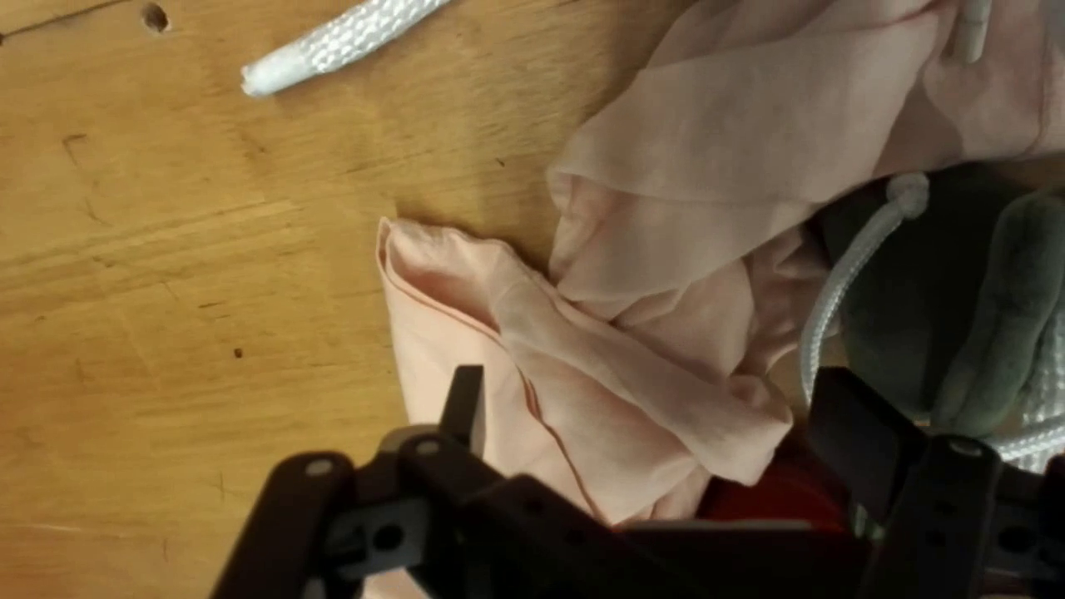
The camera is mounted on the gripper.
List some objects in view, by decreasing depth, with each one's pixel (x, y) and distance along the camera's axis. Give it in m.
- red object: [795, 487], 0.204 m
- pink cloth: [626, 378], 0.182 m
- dark green plush toy: [947, 320], 0.167 m

